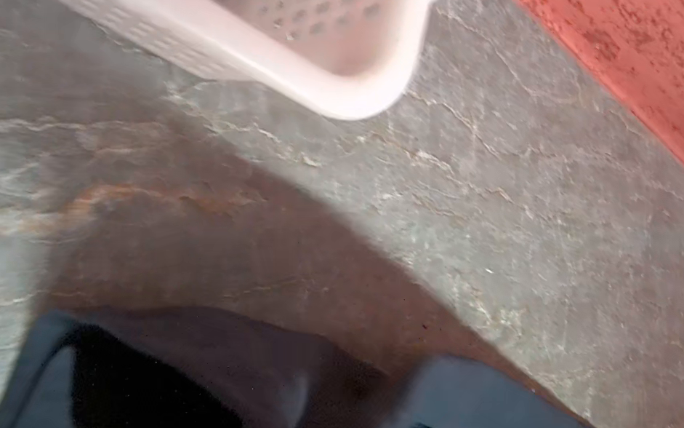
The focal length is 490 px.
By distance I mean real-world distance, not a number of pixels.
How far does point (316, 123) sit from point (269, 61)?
0.15 meters

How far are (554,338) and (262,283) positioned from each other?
27.9cm

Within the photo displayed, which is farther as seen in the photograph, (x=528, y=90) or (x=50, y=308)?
(x=528, y=90)

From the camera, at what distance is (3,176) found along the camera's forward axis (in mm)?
183

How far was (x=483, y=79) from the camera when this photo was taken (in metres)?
0.40

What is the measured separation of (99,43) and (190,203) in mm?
82

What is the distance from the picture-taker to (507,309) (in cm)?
39.6

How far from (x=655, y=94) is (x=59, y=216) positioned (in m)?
0.58

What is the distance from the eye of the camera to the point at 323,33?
20.9 cm

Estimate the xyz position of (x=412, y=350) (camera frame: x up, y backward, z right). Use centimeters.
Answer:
(-8.1, -32.9, 4.2)

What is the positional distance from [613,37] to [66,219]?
0.49m

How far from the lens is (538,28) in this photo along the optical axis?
1.484 ft

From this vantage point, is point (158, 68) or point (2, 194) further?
point (158, 68)

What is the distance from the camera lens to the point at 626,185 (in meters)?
0.53

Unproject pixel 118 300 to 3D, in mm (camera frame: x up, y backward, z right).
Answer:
(-37, -212, -102)

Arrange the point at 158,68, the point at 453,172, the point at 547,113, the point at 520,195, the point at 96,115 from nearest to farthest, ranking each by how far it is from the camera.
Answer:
the point at 96,115 → the point at 158,68 → the point at 453,172 → the point at 520,195 → the point at 547,113

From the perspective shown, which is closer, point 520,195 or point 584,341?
point 520,195

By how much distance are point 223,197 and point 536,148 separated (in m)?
0.29

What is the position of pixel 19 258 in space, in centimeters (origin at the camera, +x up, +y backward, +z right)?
(-1.7, -18.6, -13.4)

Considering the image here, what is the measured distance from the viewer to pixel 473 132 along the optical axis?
38.6 cm

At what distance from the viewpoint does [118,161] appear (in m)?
0.21

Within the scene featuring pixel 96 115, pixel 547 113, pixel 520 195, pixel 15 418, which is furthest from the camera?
pixel 547 113

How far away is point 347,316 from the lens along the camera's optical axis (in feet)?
0.97
